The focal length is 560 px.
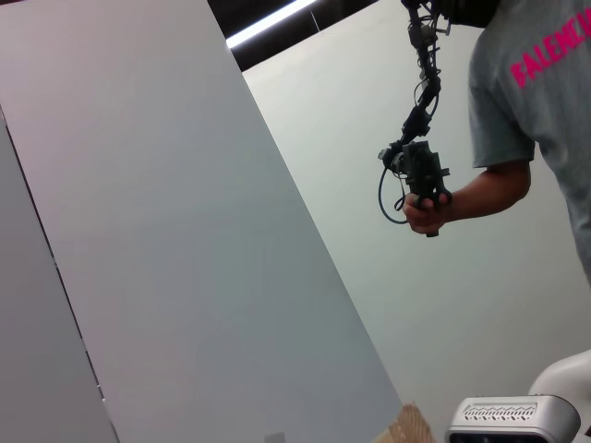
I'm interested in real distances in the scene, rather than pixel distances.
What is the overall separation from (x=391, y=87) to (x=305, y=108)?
418 mm

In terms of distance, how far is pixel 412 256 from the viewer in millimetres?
2397

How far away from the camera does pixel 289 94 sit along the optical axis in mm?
2717

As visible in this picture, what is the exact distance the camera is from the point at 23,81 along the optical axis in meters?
0.941

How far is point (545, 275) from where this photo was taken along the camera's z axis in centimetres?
216.1

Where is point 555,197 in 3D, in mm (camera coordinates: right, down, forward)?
(1013, -103, 2164)

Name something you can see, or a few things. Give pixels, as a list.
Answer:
- person (536, 111)
- bag (413, 423)

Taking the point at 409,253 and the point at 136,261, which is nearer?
the point at 136,261

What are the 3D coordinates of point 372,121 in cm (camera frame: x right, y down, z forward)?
(37.2, -46.0, 251.9)

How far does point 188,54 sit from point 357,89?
1657 millimetres

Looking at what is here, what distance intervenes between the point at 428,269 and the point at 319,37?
1.192 metres

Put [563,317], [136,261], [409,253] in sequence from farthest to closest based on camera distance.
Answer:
[409,253] > [563,317] > [136,261]

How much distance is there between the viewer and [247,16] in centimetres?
402.3

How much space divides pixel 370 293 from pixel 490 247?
0.539 meters

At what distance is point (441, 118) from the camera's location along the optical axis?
8.217 feet

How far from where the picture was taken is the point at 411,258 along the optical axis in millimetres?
2399

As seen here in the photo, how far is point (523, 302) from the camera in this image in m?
2.192

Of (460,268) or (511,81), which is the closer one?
(511,81)
